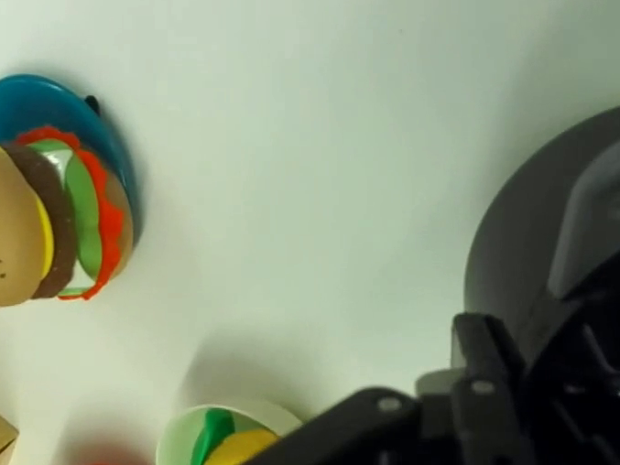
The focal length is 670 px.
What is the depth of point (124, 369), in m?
0.346
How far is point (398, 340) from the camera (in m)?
0.278
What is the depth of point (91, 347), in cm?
35.0
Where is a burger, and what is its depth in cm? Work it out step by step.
Position in the image: (26, 208)
Edge pixels: (12, 143), (44, 297)
Apparent size = sqrt((44 - 12)^2 + (297 - 143)^2) = 157 px
Physical size ≈ 6.3 cm
Distance from the camera = focal length * physical size / apparent size = 670 * 6.3 / 157 = 26.9 cm
